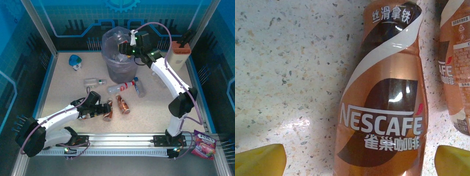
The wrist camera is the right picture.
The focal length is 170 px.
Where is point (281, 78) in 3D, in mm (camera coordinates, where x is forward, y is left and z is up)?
(107, 44, 6)

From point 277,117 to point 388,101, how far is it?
0.072 m

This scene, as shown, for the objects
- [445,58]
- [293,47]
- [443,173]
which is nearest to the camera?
[443,173]

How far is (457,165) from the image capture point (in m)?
0.071

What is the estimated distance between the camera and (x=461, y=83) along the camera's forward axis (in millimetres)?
138

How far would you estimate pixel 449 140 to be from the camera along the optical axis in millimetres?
213

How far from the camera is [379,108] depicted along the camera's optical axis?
8.7 cm

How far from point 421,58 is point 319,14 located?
0.328ft

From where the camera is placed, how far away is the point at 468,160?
0.069 meters

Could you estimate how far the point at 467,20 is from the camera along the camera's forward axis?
0.123 metres

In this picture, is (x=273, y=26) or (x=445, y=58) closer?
(x=273, y=26)

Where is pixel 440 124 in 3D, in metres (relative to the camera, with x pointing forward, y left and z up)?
(0.195, -0.103, -0.043)

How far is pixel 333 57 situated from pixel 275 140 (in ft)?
0.223

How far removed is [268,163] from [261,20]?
7.5cm

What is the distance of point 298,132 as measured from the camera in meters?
0.120

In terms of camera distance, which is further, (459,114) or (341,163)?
(459,114)

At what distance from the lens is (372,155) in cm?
8.6

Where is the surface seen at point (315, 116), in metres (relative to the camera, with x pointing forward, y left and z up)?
(0.123, 0.026, -0.021)

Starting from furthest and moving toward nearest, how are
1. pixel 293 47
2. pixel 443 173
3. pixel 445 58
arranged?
1. pixel 445 58
2. pixel 293 47
3. pixel 443 173

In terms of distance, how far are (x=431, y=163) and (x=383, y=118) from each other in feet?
0.545

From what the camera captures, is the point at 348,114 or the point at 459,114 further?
the point at 459,114

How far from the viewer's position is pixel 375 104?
0.288ft

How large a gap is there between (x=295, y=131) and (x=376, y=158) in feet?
0.201
